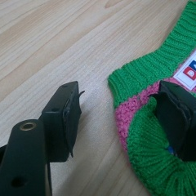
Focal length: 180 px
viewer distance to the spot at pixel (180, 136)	7 cm
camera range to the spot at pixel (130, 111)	9 cm
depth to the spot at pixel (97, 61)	13 cm
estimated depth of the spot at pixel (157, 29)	14 cm
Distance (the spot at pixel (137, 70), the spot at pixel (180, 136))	5 cm
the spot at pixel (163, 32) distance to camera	14 cm
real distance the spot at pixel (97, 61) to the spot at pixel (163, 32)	6 cm
